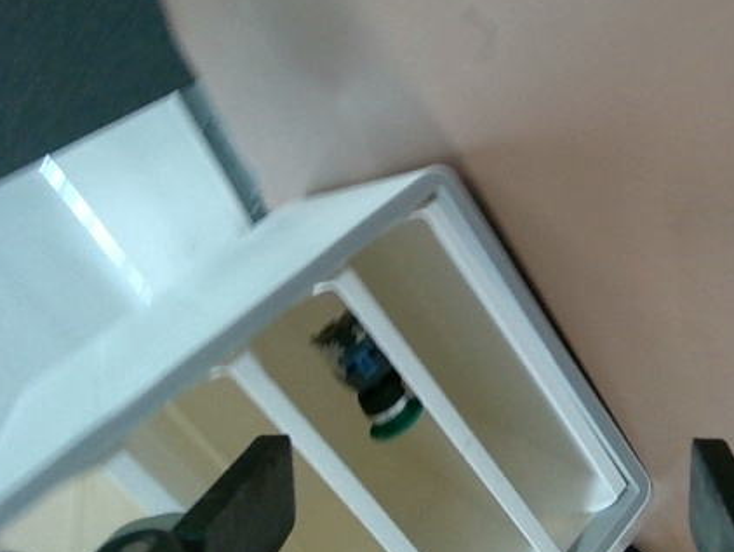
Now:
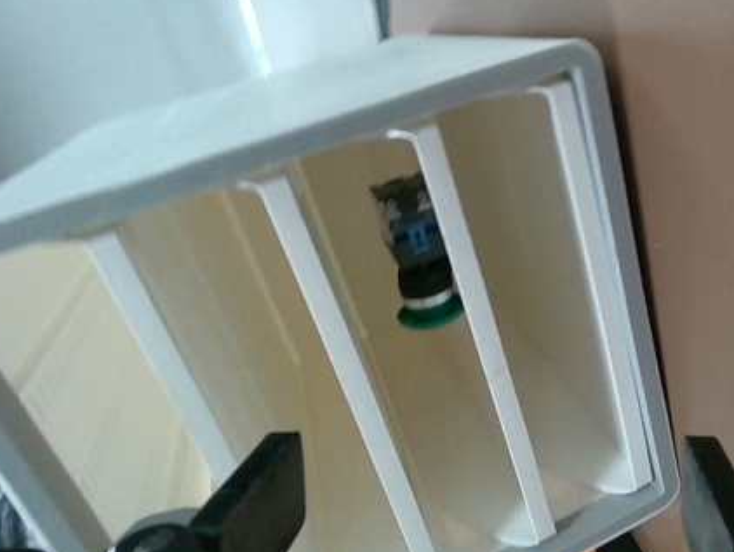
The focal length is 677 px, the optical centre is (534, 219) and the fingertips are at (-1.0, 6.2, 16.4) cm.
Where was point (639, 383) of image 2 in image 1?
[586, 414]
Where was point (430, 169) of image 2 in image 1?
[357, 302]
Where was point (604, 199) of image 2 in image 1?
[501, 279]
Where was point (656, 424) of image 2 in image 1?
[612, 439]
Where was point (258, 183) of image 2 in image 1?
[229, 364]
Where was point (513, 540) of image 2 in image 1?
out of view
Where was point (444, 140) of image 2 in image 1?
[361, 277]
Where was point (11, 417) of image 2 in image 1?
out of view
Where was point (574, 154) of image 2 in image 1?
[464, 252]
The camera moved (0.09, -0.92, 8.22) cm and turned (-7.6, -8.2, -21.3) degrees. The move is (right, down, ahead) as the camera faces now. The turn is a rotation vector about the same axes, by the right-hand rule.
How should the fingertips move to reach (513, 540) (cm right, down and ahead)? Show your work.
Match in image 1: out of view, so can't triangulate
Depth ≈ 39.2 cm
Right of the camera = (x − centre x) × depth ÷ focal length = (513 − 534) × 39.2 ÷ 677 = -1.2 cm
Down from the camera = (y − centre y) × depth ÷ focal length = (540 − 219) × 39.2 ÷ 677 = 18.6 cm
From the fingertips = (right, down, depth) − fingertips = (-1.2, 18.6, 39.2) − (-1.0, 6.2, 16.4) = (-0.2, 12.4, 22.8) cm
Is that point where the fingertips would close? no
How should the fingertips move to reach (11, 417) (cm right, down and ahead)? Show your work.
Match in image 1: out of view, so can't triangulate
Depth ≈ 27.4 cm
Right of the camera ≈ -21.4 cm
Down from the camera ≈ 8.1 cm
From the fingertips = (right, down, depth) − fingertips = (-21.4, 8.1, 27.4) − (-1.0, 6.2, 16.4) = (-20.4, 1.9, 11.0) cm
Is that point where the fingertips would close? no
